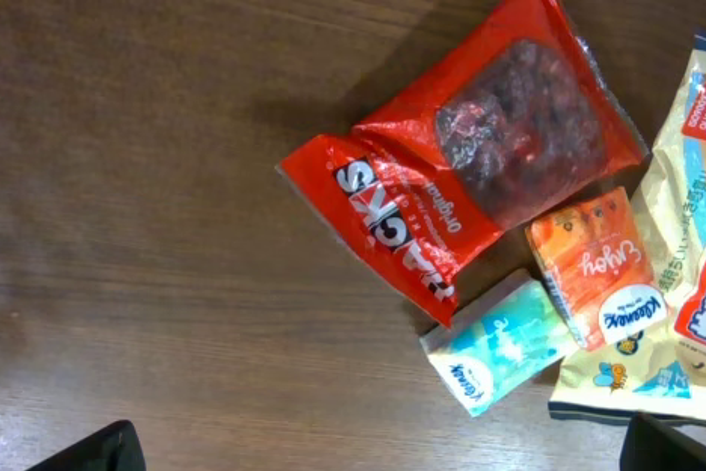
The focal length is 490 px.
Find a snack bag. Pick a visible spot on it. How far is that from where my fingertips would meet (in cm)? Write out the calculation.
Where the fingertips would meet: at (381, 446), depth ≈ 9.5 cm
Snack bag: at (503, 130), depth ≈ 23.2 cm
Forward = object depth - fingertip depth = 23.2 - 9.5 = 13.7 cm
Right of the fingertips ≈ 5.6 cm
Down from the fingertips ≈ -10.1 cm
Distance = √(forward² + right² + down²) = √(13.7² + 5.6² + (-10.1)²) = 17.9 cm
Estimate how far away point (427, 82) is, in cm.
23.4
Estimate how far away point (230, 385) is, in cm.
29.0
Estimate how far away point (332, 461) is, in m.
0.313
